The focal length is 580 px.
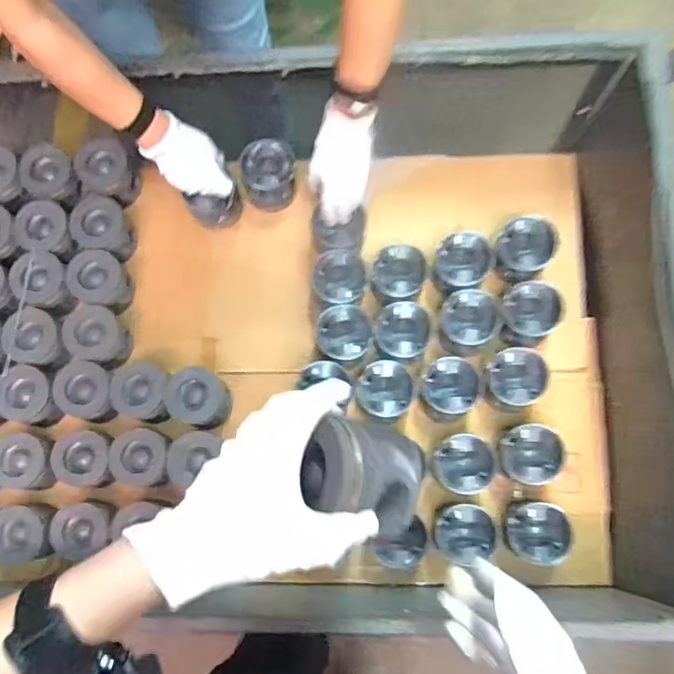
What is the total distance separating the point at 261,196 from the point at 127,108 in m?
0.242

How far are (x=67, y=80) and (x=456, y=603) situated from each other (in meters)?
0.703

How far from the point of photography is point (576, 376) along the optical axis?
943mm

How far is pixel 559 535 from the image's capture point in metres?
0.824

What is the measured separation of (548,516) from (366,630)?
12.92 inches

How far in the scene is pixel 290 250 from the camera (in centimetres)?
101.0

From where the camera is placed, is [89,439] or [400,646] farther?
[400,646]

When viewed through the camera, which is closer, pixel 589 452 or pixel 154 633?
pixel 154 633

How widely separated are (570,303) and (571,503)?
1.052 feet

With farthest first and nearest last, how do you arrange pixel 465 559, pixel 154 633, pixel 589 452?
pixel 589 452 → pixel 465 559 → pixel 154 633

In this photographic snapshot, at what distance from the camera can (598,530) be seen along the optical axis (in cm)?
87.8

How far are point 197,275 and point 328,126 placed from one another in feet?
1.137

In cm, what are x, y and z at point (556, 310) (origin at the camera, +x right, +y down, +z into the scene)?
(32.7, -3.3, 89.9)

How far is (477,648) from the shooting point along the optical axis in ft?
1.350

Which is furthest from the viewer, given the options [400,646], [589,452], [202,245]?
[400,646]

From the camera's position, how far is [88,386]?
0.910 metres

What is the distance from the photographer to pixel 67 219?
0.961 metres

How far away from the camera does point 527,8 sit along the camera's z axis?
1.702 metres

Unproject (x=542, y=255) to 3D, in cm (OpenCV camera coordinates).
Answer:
(31.5, -11.8, 93.7)

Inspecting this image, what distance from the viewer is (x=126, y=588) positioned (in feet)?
0.975

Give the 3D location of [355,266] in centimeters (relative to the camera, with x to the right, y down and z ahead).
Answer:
(2.7, -10.5, 95.3)

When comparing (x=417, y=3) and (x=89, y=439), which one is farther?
(x=417, y=3)

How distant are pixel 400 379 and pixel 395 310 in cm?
10.9
